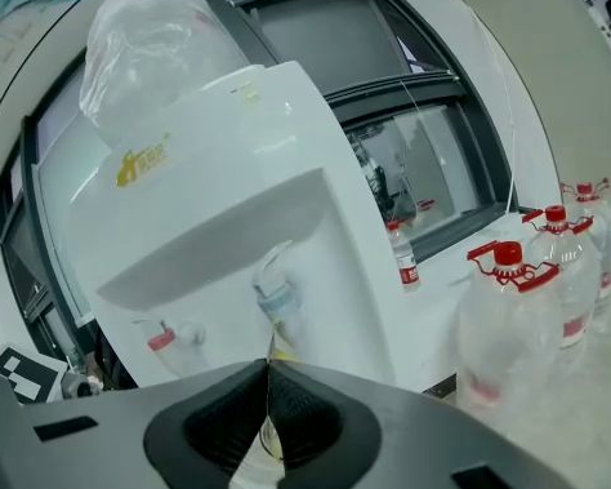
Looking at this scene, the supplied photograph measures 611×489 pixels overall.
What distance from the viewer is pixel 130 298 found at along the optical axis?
0.489ft

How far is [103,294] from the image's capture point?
0.436ft

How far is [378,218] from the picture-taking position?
14.6 centimetres

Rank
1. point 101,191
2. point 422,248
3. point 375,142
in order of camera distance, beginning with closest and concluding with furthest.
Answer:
point 101,191 → point 422,248 → point 375,142

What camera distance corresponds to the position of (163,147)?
4.83 inches

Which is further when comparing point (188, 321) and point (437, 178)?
point (437, 178)

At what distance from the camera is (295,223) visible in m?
0.167

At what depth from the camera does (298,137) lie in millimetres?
134

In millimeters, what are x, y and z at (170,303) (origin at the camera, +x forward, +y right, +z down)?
(166, -141, 62)

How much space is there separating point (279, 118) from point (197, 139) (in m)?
0.064

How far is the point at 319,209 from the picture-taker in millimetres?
162

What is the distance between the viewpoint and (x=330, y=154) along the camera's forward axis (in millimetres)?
138

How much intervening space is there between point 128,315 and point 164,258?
0.096 m

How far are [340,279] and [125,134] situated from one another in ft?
1.021

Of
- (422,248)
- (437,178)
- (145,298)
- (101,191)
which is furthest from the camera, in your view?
(437,178)

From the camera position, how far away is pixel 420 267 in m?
0.758

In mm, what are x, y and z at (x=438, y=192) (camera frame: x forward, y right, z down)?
(1340, 993, -388)

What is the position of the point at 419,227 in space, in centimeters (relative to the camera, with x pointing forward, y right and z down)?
(136.8, 83.4, -13.1)

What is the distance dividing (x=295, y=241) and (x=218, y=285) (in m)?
0.086

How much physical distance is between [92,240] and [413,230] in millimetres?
1580

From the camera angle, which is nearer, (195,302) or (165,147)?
(165,147)

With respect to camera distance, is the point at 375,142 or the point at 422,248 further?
the point at 375,142

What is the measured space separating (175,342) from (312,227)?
6.17 inches
